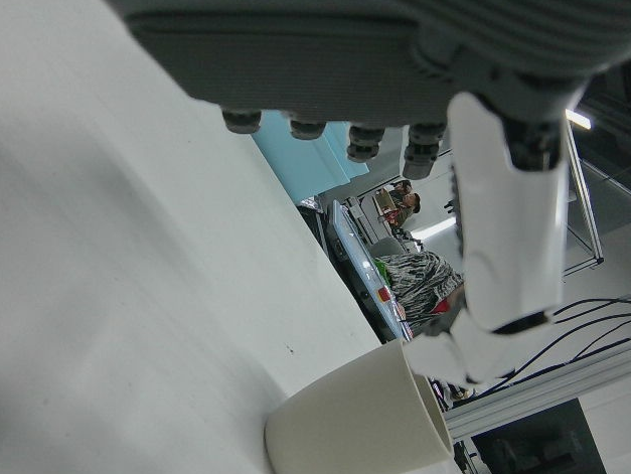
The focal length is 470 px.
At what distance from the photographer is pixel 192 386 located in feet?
0.852

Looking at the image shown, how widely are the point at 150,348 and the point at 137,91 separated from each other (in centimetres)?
22.1

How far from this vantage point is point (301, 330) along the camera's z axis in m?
0.470

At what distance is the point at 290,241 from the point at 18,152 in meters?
0.383

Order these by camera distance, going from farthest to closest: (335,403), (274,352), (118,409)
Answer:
(274,352)
(335,403)
(118,409)

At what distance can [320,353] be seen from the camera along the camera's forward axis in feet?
1.612

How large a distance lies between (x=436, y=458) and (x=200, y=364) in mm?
148

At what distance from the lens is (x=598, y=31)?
0.062 metres

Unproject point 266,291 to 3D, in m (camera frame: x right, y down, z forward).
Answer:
(-0.045, 0.050, 0.427)

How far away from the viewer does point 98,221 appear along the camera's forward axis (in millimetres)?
248

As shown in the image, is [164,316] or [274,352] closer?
[164,316]

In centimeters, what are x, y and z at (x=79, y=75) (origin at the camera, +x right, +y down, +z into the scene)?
(-15.0, -10.2, 29.6)

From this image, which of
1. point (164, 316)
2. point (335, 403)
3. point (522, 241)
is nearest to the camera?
point (522, 241)

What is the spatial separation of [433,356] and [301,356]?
0.308 metres

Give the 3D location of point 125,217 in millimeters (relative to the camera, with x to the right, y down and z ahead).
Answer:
(-111, -11, 273)

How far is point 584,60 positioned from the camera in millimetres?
65

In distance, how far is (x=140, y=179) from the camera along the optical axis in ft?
1.012

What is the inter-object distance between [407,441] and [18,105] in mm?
271

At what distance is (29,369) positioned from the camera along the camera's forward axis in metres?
0.172

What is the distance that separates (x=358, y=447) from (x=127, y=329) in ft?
0.482

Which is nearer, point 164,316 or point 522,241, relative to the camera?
point 522,241

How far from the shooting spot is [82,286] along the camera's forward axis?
8.51 inches

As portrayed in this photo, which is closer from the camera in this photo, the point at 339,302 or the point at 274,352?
the point at 274,352
